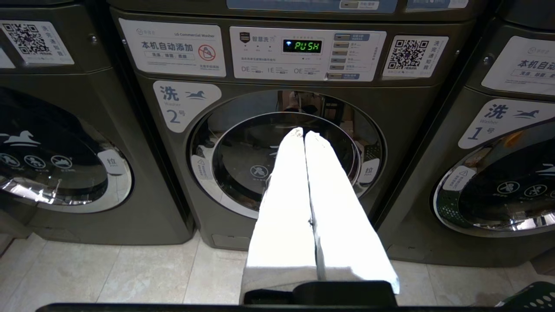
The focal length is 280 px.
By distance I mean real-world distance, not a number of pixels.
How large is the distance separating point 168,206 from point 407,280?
1.003m

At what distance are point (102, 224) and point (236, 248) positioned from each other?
1.743 ft

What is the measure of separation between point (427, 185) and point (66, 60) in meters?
0.950

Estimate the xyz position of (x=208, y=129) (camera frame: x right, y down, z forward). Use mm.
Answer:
(-172, -70, 702)

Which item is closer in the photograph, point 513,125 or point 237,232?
point 513,125

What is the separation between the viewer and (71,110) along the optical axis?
674 mm

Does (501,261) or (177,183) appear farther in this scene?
(501,261)

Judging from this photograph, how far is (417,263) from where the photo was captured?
1.224m

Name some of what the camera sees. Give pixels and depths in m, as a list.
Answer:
- laundry basket (532, 296): 0.930 m

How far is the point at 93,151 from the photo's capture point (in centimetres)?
78.3

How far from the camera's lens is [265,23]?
49.3cm

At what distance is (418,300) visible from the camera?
1.127m

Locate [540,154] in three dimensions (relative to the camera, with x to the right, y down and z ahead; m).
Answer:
(0.651, -0.007, 0.706)

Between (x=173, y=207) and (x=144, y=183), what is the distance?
184 mm

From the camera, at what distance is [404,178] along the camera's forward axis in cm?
87.3

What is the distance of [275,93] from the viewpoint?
2.007 feet

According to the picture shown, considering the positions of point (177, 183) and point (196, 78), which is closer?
point (196, 78)

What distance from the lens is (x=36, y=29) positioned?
0.526 meters
